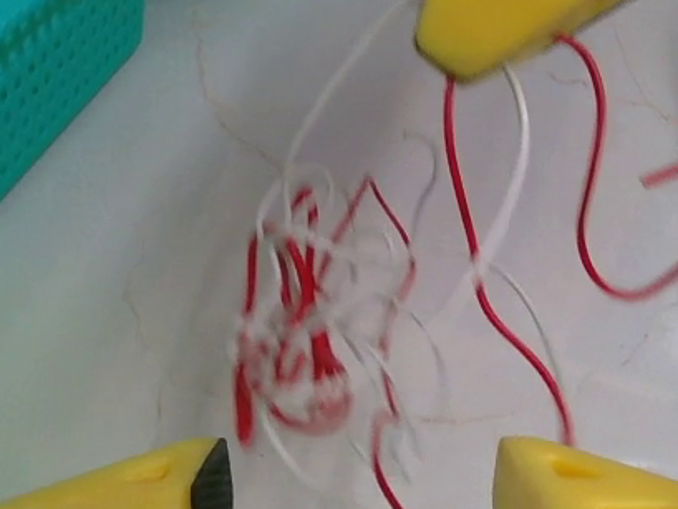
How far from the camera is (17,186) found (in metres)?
0.34

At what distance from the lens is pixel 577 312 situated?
0.29 m

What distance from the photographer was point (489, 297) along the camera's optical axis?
295 mm

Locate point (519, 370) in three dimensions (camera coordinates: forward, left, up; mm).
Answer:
(272, -75, -48)

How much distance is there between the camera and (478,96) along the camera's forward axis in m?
0.38

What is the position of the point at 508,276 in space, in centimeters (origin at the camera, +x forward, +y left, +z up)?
(30.1, -7.8, -1.0)

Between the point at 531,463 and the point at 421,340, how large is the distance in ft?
0.66

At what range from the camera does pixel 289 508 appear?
23.9 cm

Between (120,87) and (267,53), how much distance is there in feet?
0.30

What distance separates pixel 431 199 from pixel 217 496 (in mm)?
257

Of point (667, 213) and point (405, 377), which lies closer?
point (405, 377)

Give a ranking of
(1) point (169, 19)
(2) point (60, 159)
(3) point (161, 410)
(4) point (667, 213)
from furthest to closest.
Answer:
1. (1) point (169, 19)
2. (2) point (60, 159)
3. (4) point (667, 213)
4. (3) point (161, 410)

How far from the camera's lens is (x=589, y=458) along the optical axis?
82 mm

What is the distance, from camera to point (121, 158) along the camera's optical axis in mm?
349

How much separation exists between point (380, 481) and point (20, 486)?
0.13 metres

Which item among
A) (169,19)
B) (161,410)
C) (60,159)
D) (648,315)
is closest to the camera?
(161,410)

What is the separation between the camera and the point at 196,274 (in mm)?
302

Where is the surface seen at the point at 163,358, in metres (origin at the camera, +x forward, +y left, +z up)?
(0.275, 0.073, -0.043)

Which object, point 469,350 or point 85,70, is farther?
point 85,70

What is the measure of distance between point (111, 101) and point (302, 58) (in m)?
0.12

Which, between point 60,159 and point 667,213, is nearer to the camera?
point 667,213

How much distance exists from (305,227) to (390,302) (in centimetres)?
5.7

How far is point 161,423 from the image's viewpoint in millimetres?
258
